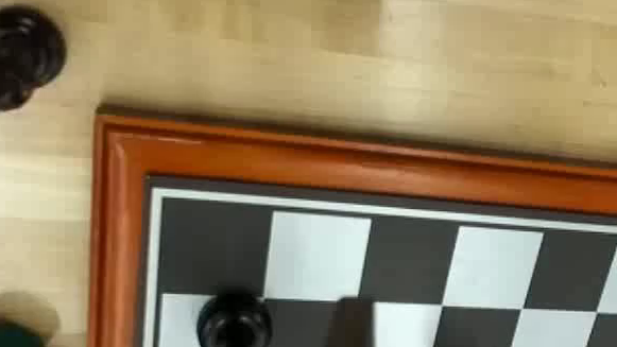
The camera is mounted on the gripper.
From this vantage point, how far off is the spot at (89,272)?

0.32 m

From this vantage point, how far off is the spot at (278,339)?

0.33 m

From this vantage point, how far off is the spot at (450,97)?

0.33 m

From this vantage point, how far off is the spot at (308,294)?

0.33 m

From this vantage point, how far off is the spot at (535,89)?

0.33 m

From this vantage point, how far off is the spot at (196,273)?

0.32 m

